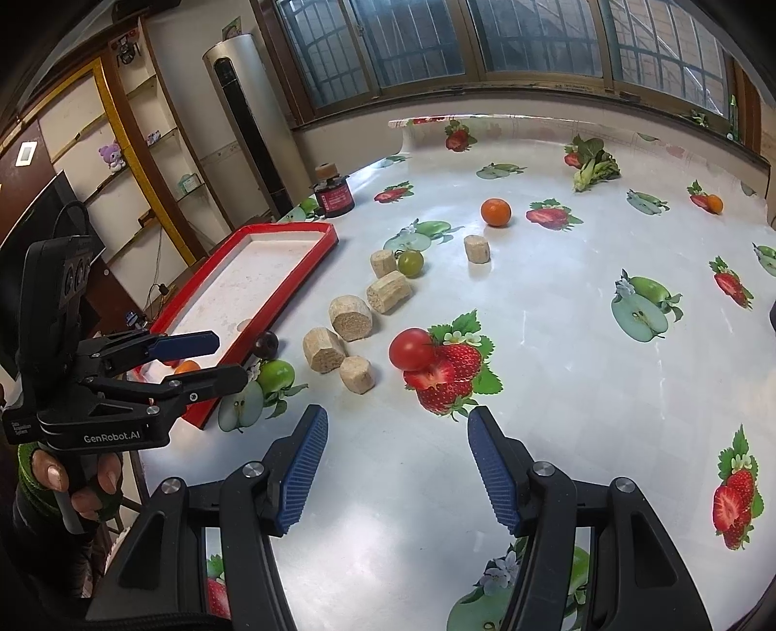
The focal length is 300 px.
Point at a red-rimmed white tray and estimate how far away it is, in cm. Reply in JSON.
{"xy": [249, 279], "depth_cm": 38.4}
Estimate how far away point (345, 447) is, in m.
0.20
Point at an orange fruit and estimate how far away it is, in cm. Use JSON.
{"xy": [497, 213], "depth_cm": 31.2}
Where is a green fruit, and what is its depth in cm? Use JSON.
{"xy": [276, 375], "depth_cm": 26.0}
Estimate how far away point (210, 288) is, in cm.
40.2
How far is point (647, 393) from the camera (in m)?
0.15
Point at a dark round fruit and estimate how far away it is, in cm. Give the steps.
Position in the image: (265, 347)
Edge pixels: (264, 360), (268, 330)
Apparent size = sqrt((268 - 264)**2 + (360 - 330)**2) = 30 px
Actual size ~ 2.9 cm
Distance from the camera = focal length * actual size / apparent size = 300 * 2.9 / 30 = 29.0 cm
